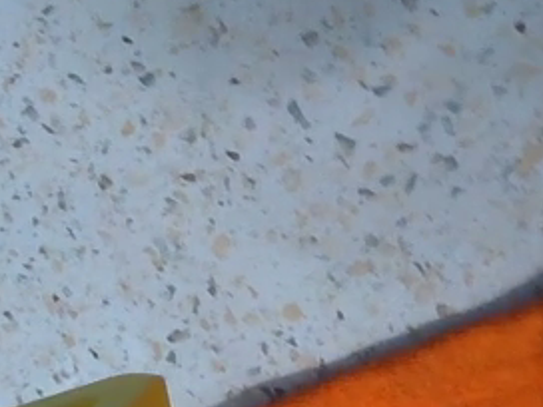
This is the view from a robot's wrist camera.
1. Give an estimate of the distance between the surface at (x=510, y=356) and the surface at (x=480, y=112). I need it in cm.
3.8
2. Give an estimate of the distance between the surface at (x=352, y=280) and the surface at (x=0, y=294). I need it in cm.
7.7
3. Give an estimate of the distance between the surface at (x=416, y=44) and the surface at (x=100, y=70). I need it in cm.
5.6
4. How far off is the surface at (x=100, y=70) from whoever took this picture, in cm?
13.6
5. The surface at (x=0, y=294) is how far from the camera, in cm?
16.7
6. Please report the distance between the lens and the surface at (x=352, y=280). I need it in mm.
127
